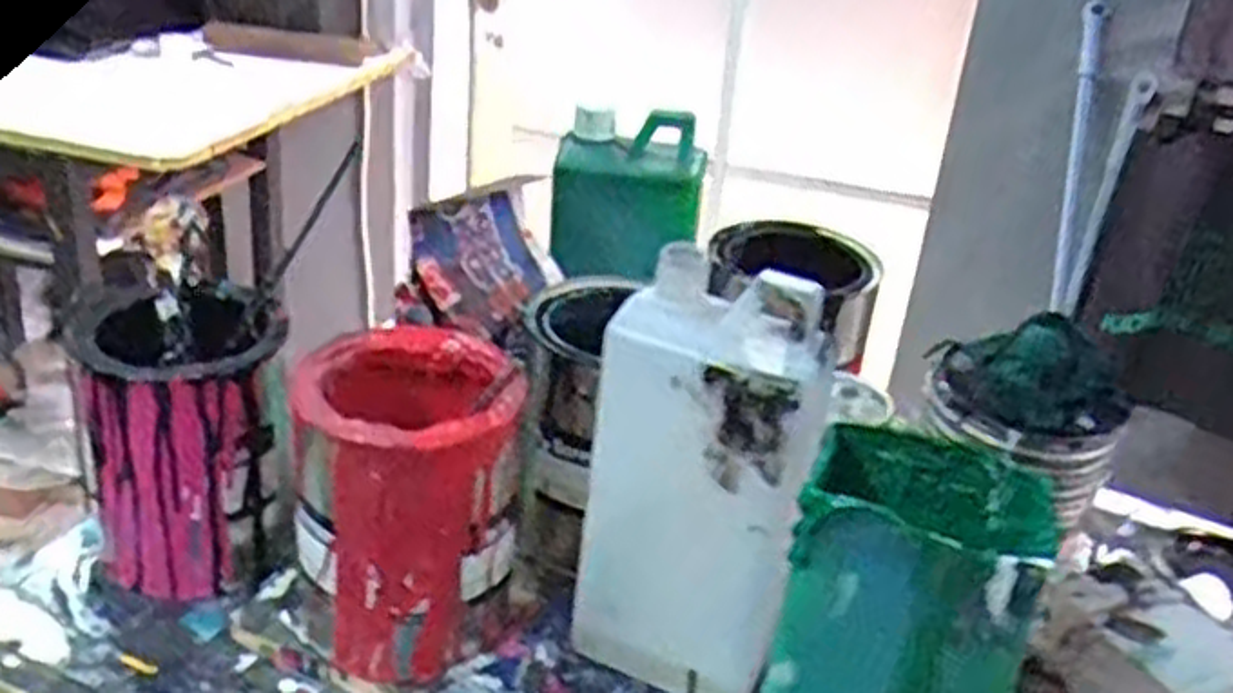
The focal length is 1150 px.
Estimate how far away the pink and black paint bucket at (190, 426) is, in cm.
63.0
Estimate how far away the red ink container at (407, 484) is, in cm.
58.5
